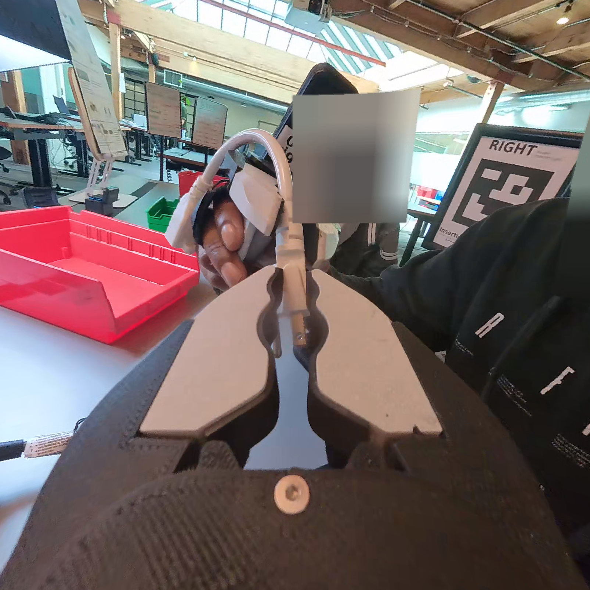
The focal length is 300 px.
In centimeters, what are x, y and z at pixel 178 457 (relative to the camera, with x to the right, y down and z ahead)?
(-2.3, 3.2, 5.9)

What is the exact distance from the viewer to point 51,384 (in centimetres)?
33.1

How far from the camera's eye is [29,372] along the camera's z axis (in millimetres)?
339

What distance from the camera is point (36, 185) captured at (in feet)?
10.928

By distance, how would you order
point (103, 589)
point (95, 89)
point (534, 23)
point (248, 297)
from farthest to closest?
1. point (534, 23)
2. point (95, 89)
3. point (248, 297)
4. point (103, 589)

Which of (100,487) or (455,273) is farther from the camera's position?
(455,273)

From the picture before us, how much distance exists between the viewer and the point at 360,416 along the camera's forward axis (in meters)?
0.067

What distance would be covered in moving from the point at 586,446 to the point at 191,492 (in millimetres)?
333

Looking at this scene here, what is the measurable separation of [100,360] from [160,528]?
0.407 meters

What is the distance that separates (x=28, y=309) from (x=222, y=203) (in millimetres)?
408

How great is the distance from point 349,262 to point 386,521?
45.02 inches

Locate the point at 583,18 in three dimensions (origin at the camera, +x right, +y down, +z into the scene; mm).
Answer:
(3659, -3507, 3729)

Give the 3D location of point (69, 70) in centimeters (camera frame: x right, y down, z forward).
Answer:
(-60.4, -60.2, 78.6)

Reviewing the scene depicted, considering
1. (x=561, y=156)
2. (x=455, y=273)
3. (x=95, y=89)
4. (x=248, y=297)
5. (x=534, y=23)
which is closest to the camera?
(x=248, y=297)

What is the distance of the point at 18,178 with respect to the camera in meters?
3.510

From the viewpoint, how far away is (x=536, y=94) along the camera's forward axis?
467.2cm

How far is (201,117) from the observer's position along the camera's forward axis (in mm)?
2259

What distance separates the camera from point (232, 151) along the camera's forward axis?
7.17 inches

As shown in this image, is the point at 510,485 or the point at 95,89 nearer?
the point at 510,485

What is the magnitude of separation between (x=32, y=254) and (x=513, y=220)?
29.74 inches

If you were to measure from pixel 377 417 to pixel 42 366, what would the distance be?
1.407ft

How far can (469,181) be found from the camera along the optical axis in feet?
2.356

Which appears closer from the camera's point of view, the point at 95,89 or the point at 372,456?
the point at 372,456
